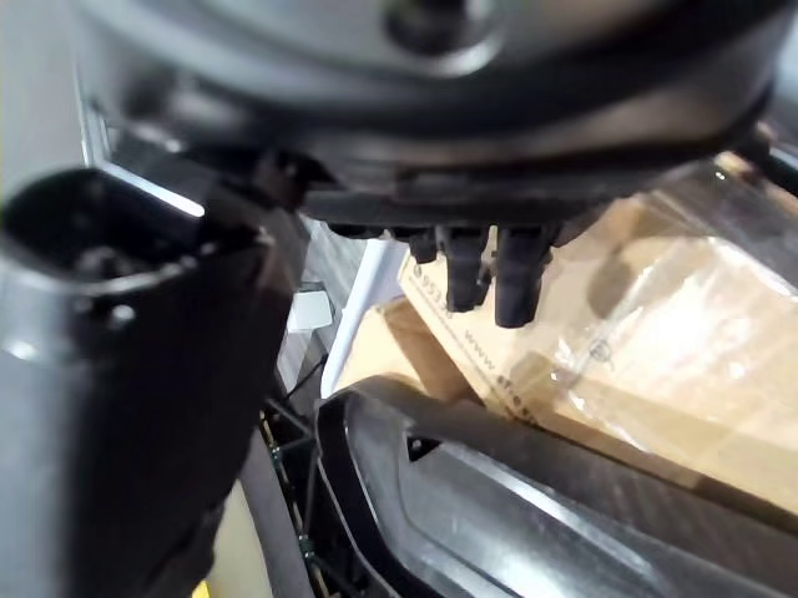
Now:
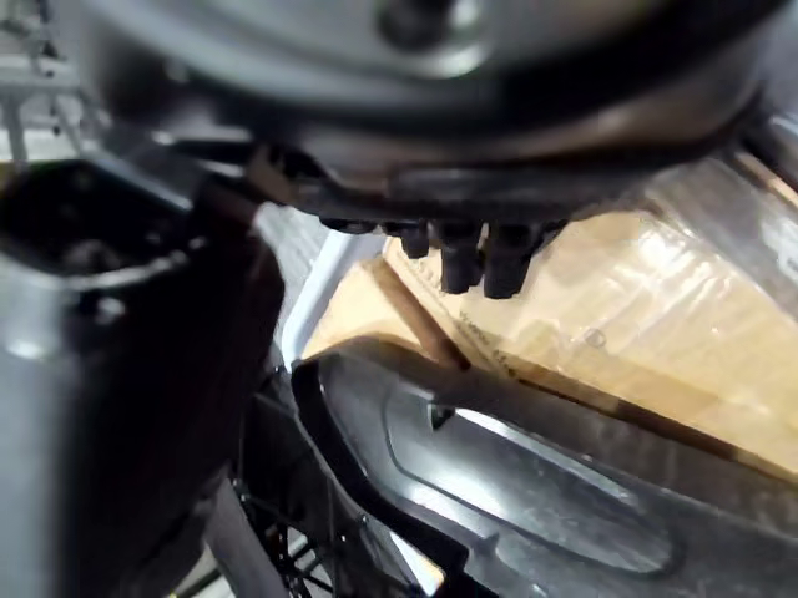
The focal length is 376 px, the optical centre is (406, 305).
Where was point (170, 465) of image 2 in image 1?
on the gripper
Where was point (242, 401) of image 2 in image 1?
on the gripper
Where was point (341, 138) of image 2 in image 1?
on the gripper
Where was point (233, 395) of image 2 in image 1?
on the gripper
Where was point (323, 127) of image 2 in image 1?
on the gripper
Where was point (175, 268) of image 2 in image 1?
on the gripper
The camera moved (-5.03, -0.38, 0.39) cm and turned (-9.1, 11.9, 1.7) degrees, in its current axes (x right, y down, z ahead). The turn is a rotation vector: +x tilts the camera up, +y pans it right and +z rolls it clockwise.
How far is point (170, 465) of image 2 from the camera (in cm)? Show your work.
In image 1: it moves with the camera, so can't triangulate
Depth by eye: about 7.2 cm
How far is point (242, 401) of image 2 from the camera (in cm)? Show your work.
In image 1: it moves with the camera, so can't triangulate
Depth by eye: about 8.1 cm
